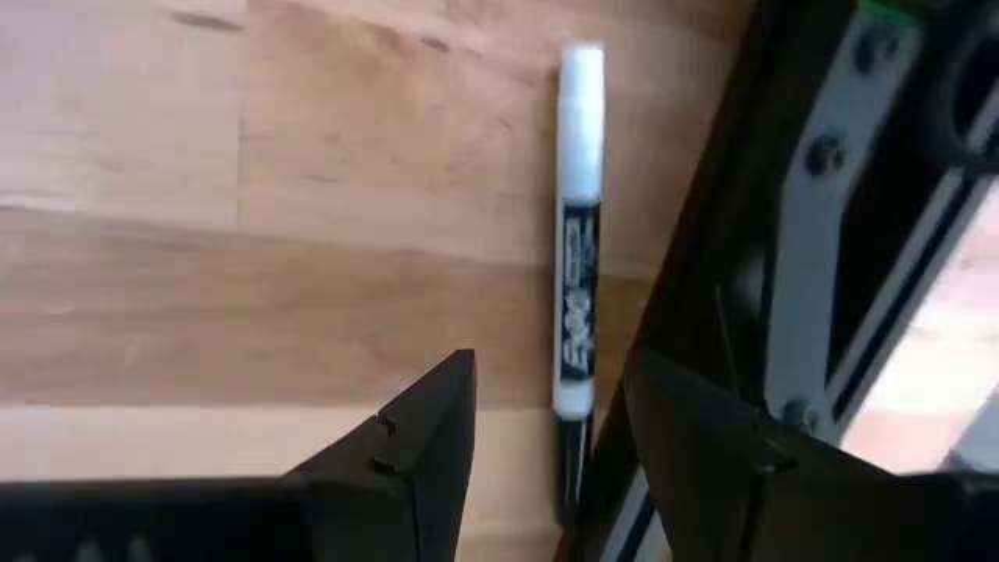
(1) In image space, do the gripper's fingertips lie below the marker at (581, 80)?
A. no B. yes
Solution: B. yes
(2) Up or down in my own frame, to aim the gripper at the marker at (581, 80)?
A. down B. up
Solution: B. up
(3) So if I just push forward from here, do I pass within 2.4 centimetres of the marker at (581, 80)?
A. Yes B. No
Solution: B. No
